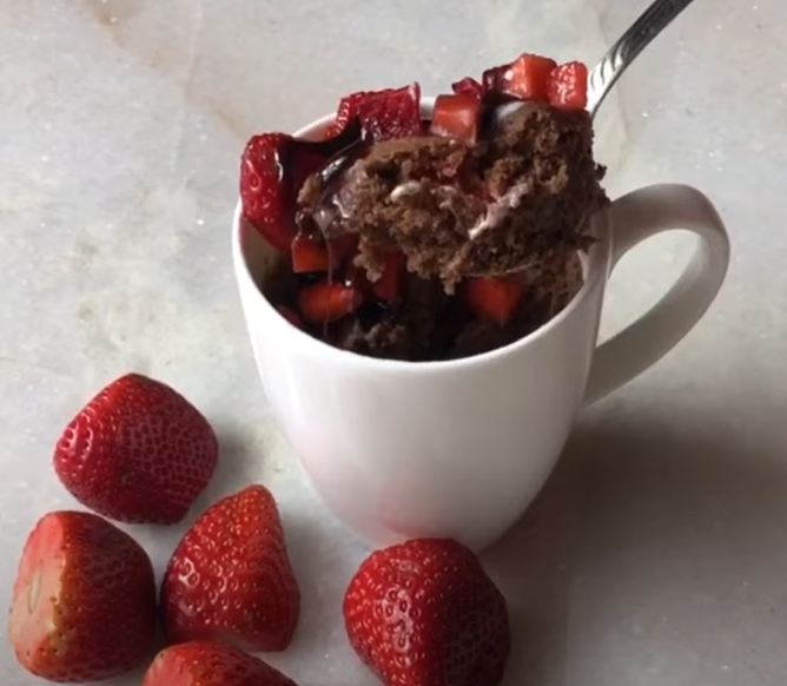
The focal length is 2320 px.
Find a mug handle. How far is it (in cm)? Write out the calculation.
Position in the image: (682, 292)
Endpoints: (595, 401), (692, 189)
Span in pixels = sqrt((692 - 595)^2 + (401 - 189)^2) = 233 px
Real span: about 5.7 cm
Distance = focal length * real span / span in pixels = 2320 * 5.7 / 233 = 56.8 cm
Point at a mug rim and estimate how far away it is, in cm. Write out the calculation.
Position in the image: (434, 365)
Endpoints: (236, 274), (586, 298)
Span in pixels = sqrt((586 - 236)^2 + (298 - 274)^2) = 351 px
Real span: about 7.8 cm
Distance = focal length * real span / span in pixels = 2320 * 7.8 / 351 = 51.6 cm
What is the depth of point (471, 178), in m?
0.503
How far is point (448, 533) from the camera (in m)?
0.566
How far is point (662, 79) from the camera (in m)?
0.698
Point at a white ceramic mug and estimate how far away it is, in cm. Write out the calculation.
Position in the image: (476, 401)
Endpoints: (303, 457), (723, 277)
Span in pixels = sqrt((723 - 303)^2 + (457 - 277)^2) = 457 px
Real span: about 10.6 cm
Distance = focal length * real span / span in pixels = 2320 * 10.6 / 457 = 53.8 cm
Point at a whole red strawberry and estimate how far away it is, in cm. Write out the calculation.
Position in the image: (233, 578)
Endpoints: (222, 641), (250, 486)
Span in pixels = sqrt((250 - 222)^2 + (641 - 486)^2) = 158 px
Real span: about 3.8 cm
Distance = focal length * real span / span in pixels = 2320 * 3.8 / 158 = 55.8 cm
